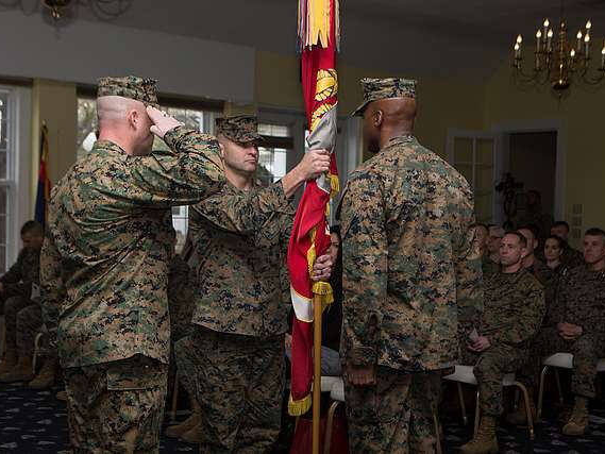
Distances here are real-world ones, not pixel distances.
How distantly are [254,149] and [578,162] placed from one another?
23.6 feet

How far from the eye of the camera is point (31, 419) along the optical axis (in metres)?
4.71

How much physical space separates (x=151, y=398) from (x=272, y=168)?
6.35 meters

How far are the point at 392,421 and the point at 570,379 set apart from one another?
3413mm

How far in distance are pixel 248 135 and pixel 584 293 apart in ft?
9.69

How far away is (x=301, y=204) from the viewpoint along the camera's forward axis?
2908 mm

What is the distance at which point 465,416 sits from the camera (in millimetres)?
4778

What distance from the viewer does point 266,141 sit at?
825 cm

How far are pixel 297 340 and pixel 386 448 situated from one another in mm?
489

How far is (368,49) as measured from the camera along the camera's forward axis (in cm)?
865

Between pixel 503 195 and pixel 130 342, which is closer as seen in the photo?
pixel 130 342

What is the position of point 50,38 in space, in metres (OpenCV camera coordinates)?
(-2.04, -1.53, 6.65)

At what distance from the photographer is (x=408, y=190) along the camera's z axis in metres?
2.63

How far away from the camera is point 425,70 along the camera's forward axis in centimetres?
945

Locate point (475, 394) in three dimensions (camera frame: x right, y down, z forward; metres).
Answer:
(1.06, 1.02, 5.02)

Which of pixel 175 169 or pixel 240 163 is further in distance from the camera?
pixel 240 163

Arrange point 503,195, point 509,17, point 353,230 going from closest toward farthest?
1. point 353,230
2. point 509,17
3. point 503,195

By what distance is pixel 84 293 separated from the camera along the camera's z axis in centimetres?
222

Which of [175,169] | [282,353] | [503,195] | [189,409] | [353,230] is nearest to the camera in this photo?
[175,169]

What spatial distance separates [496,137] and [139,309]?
8659 millimetres

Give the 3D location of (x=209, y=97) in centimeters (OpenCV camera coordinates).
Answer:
(-86, -121, 763)

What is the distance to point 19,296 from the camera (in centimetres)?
617

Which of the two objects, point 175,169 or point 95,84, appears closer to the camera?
point 175,169
